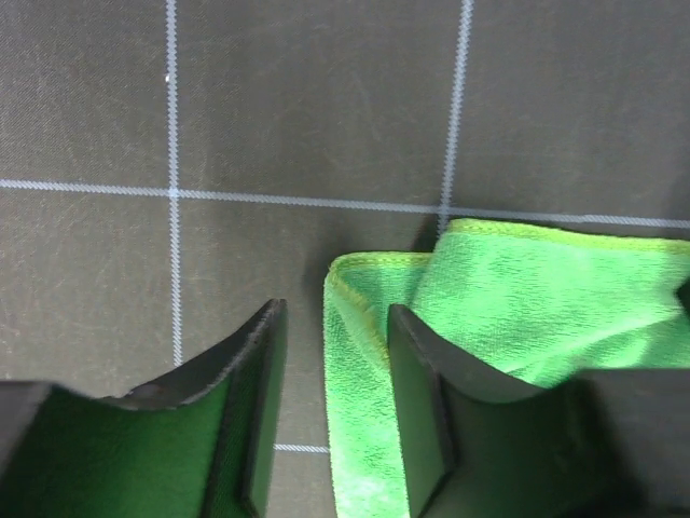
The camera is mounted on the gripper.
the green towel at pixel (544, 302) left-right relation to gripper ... Right.
